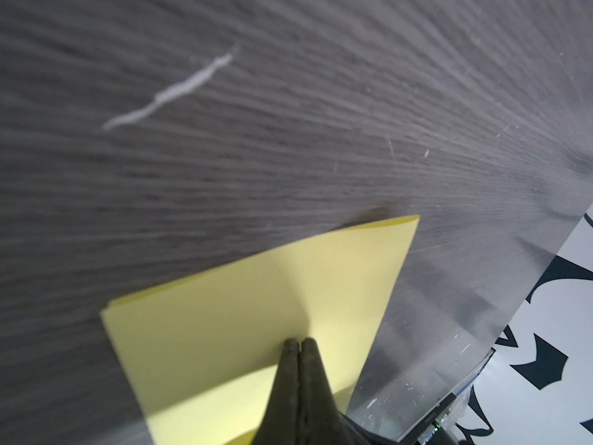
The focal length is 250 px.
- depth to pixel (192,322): 65 millimetres.
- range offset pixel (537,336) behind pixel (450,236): 397 millimetres.
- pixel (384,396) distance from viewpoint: 216 millimetres.
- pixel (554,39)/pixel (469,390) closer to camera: Pixel (554,39).
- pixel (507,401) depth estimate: 572 millimetres.
